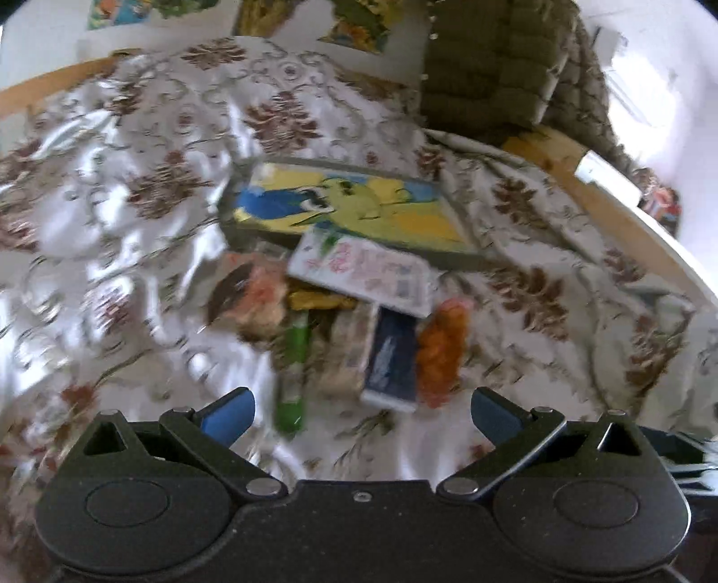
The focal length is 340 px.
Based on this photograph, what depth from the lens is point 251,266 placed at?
32.6 cm

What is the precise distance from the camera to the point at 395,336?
33.1 centimetres

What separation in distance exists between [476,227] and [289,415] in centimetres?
45.3

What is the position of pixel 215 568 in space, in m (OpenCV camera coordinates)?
(-0.023, 0.040, 0.036)

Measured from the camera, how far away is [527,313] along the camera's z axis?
0.430 meters

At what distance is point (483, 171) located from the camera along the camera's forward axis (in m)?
0.664

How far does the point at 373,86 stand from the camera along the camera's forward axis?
927mm

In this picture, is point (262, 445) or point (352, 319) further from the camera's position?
point (352, 319)

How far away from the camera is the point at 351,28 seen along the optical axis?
2.769ft

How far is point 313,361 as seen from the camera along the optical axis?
0.309m

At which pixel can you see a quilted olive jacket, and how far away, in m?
[494,58], 0.639 m

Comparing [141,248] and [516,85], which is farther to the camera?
[516,85]

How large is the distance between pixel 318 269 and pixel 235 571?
324 millimetres

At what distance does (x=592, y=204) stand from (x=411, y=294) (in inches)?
18.69

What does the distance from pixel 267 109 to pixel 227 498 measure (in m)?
0.702

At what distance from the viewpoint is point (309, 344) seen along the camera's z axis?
1.049 feet

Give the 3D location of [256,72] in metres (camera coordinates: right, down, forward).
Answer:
(-0.236, -0.527, 0.584)

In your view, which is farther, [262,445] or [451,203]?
[451,203]
